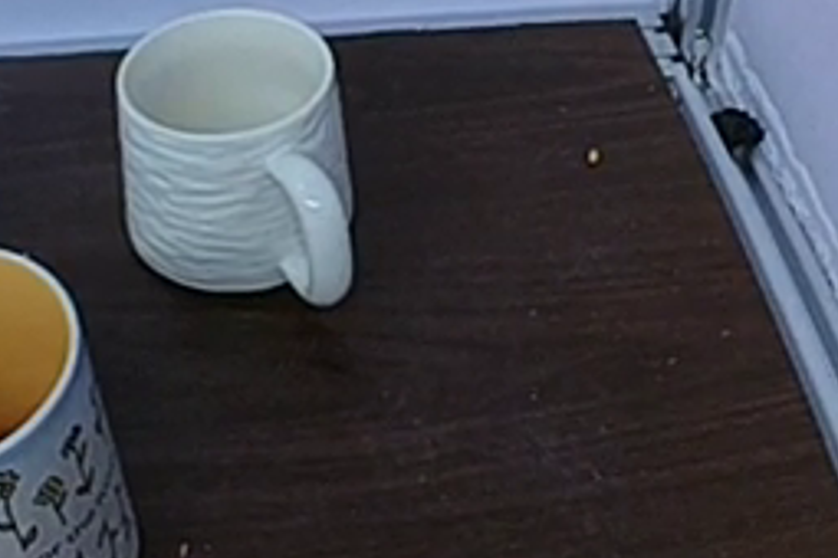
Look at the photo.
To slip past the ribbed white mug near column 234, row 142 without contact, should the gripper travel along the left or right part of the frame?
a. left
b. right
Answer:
b. right
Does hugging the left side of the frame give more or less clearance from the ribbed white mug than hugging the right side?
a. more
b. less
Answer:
b. less
